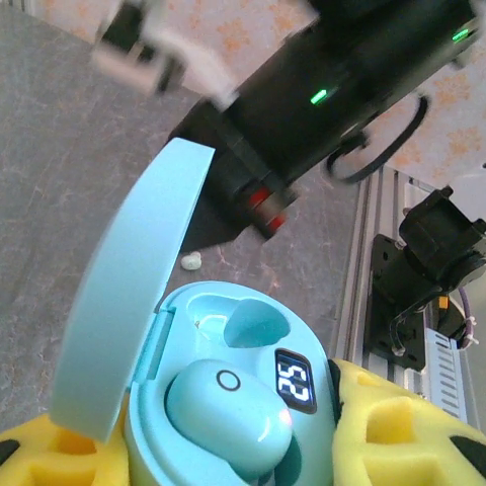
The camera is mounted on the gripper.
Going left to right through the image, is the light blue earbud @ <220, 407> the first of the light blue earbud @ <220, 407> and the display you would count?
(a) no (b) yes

(b)

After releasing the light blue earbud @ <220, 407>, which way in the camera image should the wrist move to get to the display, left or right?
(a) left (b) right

(b)

